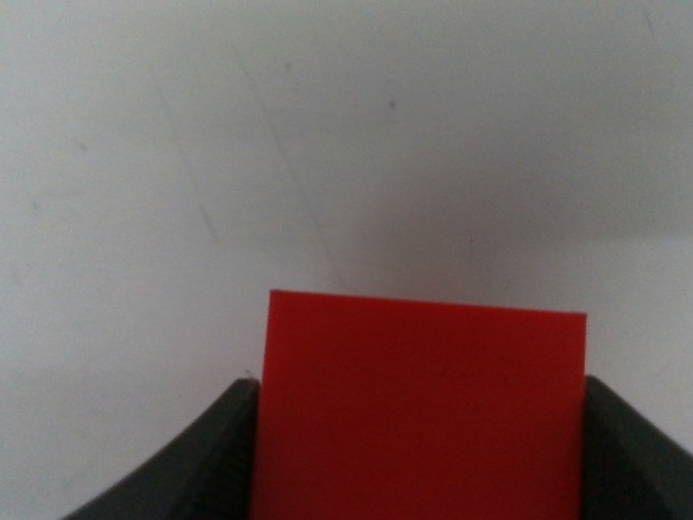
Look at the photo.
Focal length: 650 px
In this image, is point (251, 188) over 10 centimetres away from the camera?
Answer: yes
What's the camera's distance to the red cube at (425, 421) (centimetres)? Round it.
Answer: around 11 centimetres
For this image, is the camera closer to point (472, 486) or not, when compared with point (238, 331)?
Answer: yes
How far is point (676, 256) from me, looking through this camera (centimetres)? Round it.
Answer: around 17 centimetres
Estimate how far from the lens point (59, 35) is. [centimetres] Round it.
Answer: around 18 centimetres
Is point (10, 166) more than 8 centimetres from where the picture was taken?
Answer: yes
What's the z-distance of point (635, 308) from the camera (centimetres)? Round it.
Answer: around 17 centimetres
